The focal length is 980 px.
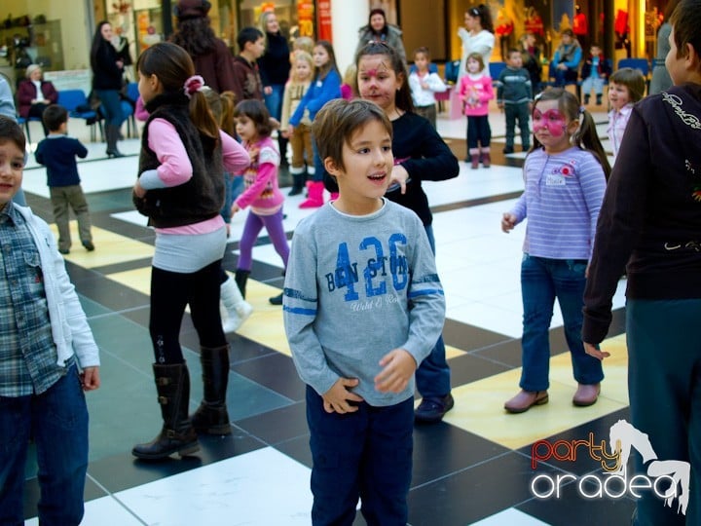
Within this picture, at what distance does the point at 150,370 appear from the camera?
5512 mm

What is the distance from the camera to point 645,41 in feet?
75.6

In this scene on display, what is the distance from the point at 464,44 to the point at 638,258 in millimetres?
11159

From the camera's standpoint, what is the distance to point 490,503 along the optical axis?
3.70 metres

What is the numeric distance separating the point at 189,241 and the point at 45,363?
121cm

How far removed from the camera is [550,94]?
445 cm

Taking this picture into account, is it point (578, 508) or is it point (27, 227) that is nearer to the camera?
point (27, 227)

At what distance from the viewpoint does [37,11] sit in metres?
16.3

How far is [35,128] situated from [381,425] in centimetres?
1491

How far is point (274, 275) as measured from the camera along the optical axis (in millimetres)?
7566

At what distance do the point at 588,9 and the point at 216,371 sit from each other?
840 inches

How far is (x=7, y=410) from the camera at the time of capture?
291cm

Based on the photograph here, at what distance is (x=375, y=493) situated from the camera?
295cm

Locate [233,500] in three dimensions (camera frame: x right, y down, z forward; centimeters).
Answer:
(-46, 93, 387)

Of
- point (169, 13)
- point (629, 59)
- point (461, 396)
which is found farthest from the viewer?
point (629, 59)

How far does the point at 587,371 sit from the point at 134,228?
605 cm

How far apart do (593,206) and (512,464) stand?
1.20 meters

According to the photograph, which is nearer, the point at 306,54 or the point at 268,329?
the point at 268,329

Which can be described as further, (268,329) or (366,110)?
(268,329)

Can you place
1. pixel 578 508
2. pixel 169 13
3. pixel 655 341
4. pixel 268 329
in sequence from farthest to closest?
pixel 169 13, pixel 268 329, pixel 578 508, pixel 655 341

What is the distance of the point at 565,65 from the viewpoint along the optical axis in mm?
19531

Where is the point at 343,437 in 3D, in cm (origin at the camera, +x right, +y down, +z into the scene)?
(-2, 51, 285)

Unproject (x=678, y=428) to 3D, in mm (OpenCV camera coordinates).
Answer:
(915, 461, 2746)
